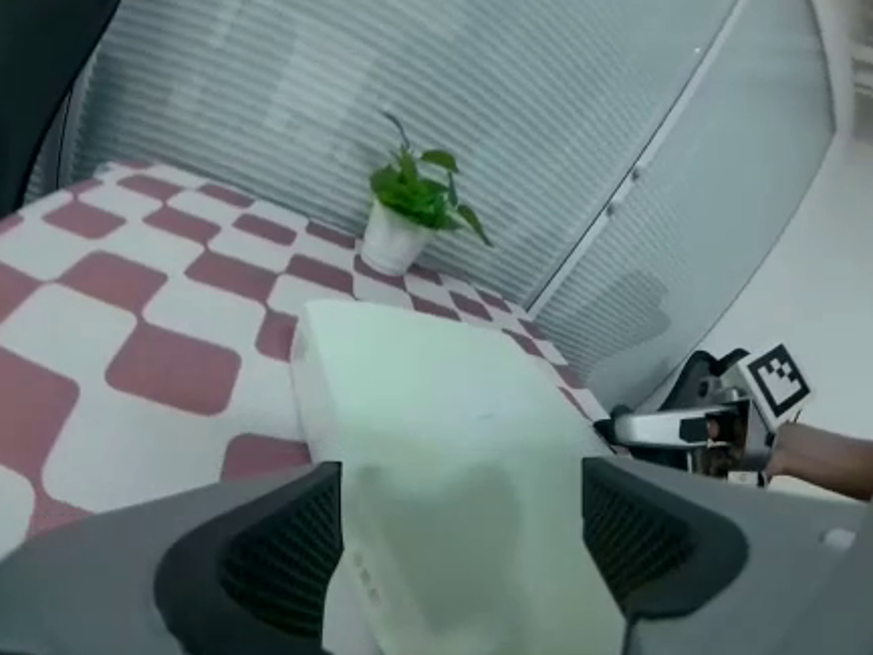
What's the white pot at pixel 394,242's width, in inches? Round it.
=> around 3 in
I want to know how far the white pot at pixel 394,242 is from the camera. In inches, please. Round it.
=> around 17 in
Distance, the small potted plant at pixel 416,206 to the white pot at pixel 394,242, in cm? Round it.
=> around 6 cm
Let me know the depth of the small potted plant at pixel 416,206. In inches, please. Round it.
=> around 16 in
